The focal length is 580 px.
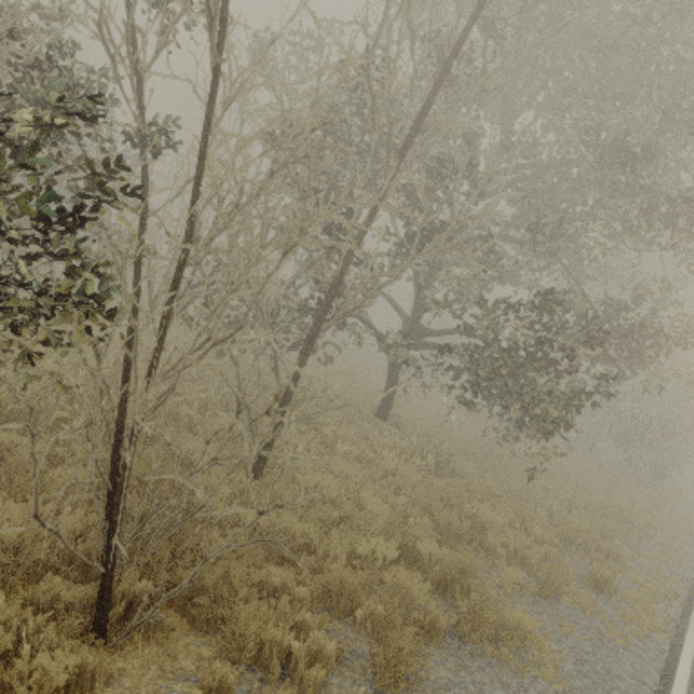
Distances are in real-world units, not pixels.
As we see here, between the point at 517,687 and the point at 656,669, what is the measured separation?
3063 mm

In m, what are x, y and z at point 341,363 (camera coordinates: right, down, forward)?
(-0.07, 0.86, 27.81)

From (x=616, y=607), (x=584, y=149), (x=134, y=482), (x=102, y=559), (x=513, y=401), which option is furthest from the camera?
(x=584, y=149)

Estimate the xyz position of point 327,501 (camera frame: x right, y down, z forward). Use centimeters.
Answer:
(-26, 254, 945)

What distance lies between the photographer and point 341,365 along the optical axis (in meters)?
26.7

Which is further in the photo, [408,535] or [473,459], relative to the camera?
[473,459]

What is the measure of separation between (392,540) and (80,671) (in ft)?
13.8

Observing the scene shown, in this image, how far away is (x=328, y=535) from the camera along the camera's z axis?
320 inches

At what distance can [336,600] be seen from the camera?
639 centimetres

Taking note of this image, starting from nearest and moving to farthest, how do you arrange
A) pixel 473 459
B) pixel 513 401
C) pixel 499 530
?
pixel 499 530
pixel 513 401
pixel 473 459

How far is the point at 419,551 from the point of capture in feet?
28.3

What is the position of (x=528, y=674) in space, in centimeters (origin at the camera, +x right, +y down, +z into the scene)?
(216, 389, 645)

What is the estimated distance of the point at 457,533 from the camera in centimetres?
1068

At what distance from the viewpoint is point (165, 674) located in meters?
4.82

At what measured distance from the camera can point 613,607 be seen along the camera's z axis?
375 inches

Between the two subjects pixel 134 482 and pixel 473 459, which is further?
pixel 473 459

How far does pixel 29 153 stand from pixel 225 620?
4.05m

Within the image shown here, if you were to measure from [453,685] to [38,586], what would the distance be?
13.2 feet

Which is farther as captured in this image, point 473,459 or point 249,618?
point 473,459

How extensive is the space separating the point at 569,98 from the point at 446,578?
39.2ft

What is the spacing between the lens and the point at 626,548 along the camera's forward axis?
14003mm

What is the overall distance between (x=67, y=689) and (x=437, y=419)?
16.8m

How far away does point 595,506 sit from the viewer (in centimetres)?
1714
